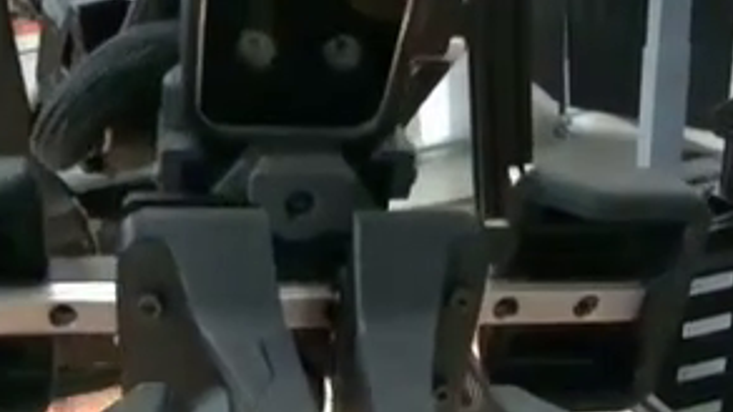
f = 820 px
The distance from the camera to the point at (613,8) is 320.9 centimeters.
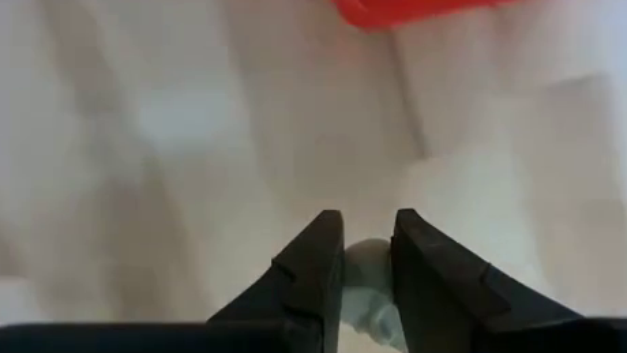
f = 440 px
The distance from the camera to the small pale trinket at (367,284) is 10.8 centimeters.
